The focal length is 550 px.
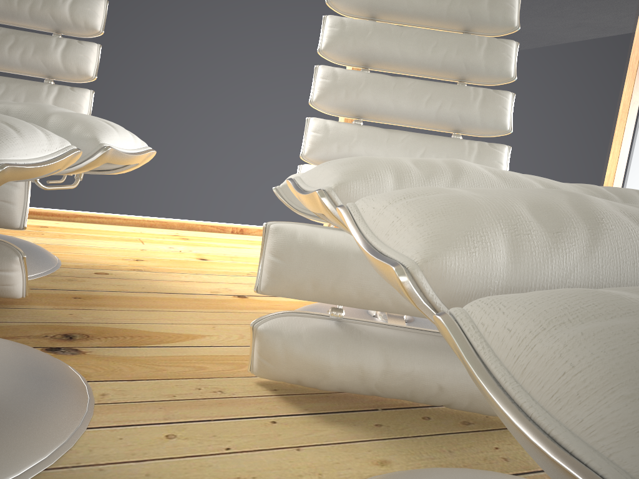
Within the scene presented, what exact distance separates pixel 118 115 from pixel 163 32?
395 mm

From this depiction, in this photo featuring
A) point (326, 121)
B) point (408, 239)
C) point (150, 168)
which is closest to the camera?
point (408, 239)

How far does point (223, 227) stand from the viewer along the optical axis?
8.32 ft

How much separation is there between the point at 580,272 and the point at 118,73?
228 centimetres

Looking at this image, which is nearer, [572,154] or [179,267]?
[179,267]

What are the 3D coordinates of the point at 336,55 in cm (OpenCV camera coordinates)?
(5, -48, 157)

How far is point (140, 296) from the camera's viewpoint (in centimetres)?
141

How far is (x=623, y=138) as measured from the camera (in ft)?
11.2

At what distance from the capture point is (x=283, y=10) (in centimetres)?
249

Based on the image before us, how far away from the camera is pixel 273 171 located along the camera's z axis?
260 cm

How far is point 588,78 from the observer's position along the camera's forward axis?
10.6 feet

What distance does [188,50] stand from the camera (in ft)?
7.76

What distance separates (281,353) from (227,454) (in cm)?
21

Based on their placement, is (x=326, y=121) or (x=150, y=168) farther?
(x=150, y=168)

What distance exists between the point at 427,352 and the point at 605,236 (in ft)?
2.09

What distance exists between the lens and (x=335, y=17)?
1.57 metres

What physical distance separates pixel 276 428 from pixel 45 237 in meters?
1.42

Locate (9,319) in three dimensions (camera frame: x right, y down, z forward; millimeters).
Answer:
(-637, 197, 1136)

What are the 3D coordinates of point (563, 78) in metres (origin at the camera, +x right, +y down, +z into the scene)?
(1.40, -0.83, 3.17)

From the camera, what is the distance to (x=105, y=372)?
3.14 feet

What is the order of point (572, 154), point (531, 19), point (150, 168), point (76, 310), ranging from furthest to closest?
point (572, 154) → point (531, 19) → point (150, 168) → point (76, 310)

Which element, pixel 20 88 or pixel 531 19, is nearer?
pixel 20 88

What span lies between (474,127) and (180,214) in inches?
56.4
